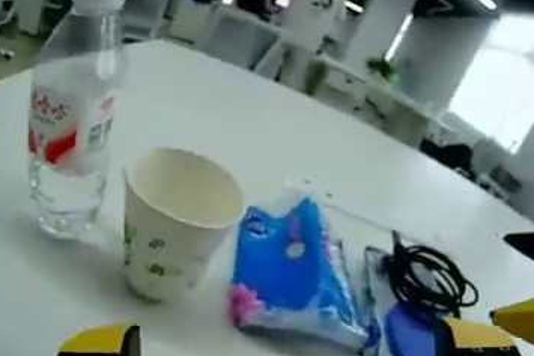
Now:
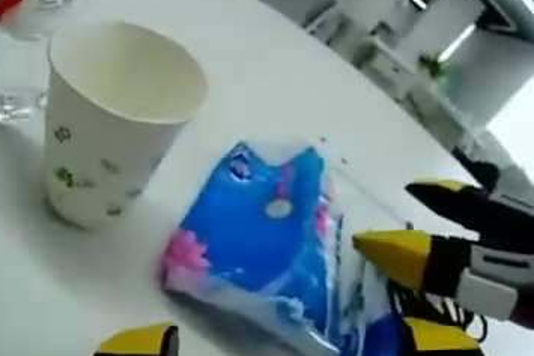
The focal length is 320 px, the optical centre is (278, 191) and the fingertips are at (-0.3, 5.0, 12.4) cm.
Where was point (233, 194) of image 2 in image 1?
[260, 248]
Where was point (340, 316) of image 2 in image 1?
[361, 313]
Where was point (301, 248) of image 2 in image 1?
[321, 273]
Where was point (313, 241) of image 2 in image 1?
[327, 266]
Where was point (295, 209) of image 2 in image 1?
[308, 246]
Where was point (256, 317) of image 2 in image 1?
[305, 328]
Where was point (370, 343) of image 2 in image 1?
[390, 327]
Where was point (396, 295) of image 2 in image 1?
[398, 289]
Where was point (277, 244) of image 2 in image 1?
[303, 275]
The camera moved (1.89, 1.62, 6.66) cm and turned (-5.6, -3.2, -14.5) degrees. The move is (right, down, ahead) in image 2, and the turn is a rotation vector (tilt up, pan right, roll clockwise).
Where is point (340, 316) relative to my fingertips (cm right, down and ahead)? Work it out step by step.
In image 1: (361, 313)
Lens distortion: too large to triangulate
Depth by eye ≈ 18.1 cm
Right of the camera ≈ 3.7 cm
Down from the camera ≈ 7.6 cm
From the fingertips = (right, down, depth) - fingertips = (3.7, 7.6, 18.1) - (-0.3, 5.0, 12.4) = (4.0, 2.6, 5.7) cm
Would closing now pinch that exact spot? no
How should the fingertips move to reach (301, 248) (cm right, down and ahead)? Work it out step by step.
In image 1: (321, 273)
Lens distortion: small
Corrected for the turn = (321, 273) rotated by (5.6, 3.2, 14.5) degrees = (320, 251)
Parallax in x = 320 - 301 = 19 px
Pixels from centre = 320 - 278 = 42 px
Depth = (focal length * move right - pixels from centre * move ahead) / parallax = (320 * 1.89 - 42 * 6.66) / 19 = (604.8 - 279.72) / 19 = 325.08 / 19 = 17.1 cm
Right of the camera = (x - centre x) * depth / focal length = (301 - 278) * 17.1 / 320 = 1.2 cm
Down from the camera = (y - centre y) * depth / focal length = (248 - 191) * 17.1 / 320 = 3.0 cm
From the fingertips = (right, down, depth) - fingertips = (1.2, 3.0, 17.1) - (-0.3, 5.0, 12.4) = (1.5, -2.0, 4.7) cm
Would closing now pinch that exact spot? no
